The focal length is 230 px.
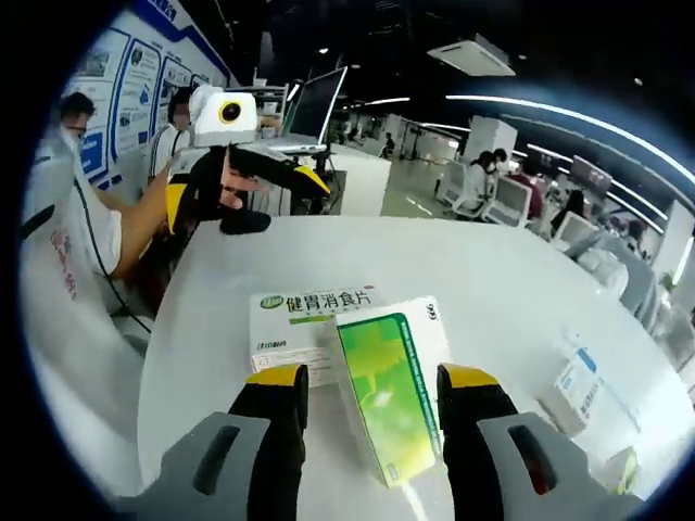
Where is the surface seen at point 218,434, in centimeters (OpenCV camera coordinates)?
(-4.6, 5.2, 4.4)

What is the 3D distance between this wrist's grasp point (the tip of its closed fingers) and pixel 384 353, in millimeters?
4

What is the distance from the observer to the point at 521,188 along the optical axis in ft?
5.624

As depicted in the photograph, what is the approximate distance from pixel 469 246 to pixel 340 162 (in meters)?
1.529

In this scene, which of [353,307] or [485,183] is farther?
[485,183]

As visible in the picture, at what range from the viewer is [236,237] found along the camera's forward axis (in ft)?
1.169

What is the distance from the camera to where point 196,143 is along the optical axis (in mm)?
160

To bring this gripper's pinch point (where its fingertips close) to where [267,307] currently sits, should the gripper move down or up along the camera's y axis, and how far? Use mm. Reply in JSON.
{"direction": "up", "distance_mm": 22}

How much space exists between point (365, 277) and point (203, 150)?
0.269 metres

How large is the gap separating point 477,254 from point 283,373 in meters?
0.499

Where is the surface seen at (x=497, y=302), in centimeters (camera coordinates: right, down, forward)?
(21.4, 6.3, 34.1)

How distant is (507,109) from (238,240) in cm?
535.9

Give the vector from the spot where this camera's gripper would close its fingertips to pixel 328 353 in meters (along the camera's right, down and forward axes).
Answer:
(-0.039, 0.004, 0.018)

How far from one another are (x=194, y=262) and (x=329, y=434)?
303 millimetres

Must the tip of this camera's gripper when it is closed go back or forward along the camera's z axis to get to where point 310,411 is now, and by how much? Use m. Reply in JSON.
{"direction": "forward", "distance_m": 0.027}

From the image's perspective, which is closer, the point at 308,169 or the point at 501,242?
the point at 308,169

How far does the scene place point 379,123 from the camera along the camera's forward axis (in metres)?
4.635

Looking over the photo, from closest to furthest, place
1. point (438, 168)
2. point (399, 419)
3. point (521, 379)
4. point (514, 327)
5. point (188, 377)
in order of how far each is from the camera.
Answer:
1. point (399, 419)
2. point (188, 377)
3. point (521, 379)
4. point (514, 327)
5. point (438, 168)

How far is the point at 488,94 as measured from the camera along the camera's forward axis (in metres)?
3.099

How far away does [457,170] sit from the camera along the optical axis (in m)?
2.450

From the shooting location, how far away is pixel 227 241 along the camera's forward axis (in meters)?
0.341

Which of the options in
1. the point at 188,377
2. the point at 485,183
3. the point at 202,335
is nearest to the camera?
the point at 188,377

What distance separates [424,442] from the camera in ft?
0.342

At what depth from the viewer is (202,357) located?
0.164m

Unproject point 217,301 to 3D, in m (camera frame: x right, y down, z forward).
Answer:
(-0.182, 0.044, 0.229)

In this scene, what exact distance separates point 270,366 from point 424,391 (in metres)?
0.101

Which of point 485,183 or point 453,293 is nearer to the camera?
point 453,293
